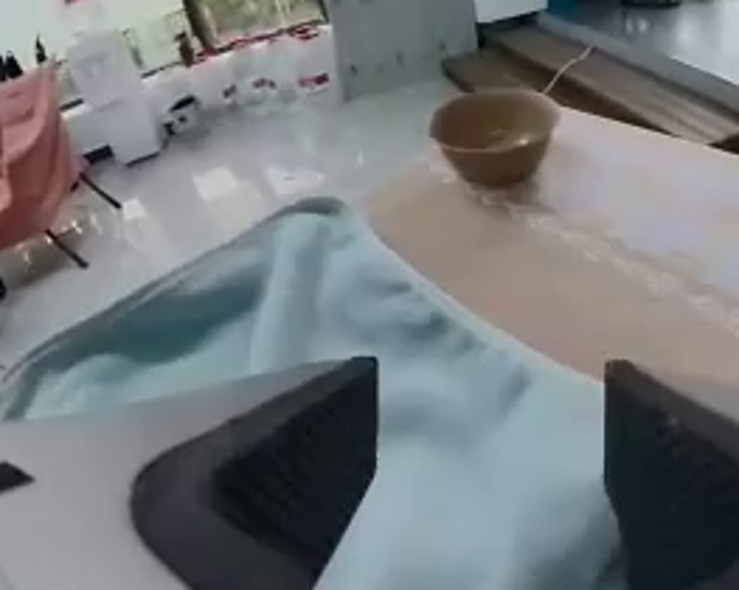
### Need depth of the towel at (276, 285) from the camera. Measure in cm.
Its depth is about 29.7 cm.

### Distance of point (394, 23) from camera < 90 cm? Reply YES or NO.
NO

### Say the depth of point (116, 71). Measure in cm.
The camera is 239.4 cm from point (116, 71).

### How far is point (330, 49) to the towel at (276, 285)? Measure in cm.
Looks like 248.6 cm.

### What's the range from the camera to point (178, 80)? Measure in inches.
Depth: 102.8 in.

